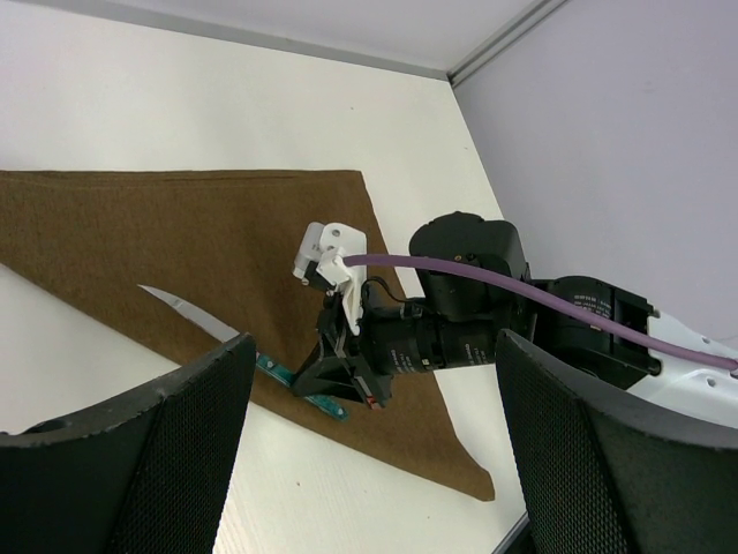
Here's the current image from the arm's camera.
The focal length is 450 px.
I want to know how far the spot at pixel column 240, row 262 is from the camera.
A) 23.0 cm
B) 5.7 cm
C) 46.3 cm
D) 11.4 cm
C) 46.3 cm
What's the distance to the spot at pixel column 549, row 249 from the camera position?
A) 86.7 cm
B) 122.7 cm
A) 86.7 cm
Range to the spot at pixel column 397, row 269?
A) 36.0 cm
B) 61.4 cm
B) 61.4 cm
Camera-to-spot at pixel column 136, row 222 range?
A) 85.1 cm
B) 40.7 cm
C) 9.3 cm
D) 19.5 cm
B) 40.7 cm
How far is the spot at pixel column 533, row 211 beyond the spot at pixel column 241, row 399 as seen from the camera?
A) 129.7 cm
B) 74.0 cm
B) 74.0 cm
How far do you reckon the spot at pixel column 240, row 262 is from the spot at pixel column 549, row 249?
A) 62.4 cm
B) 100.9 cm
A) 62.4 cm
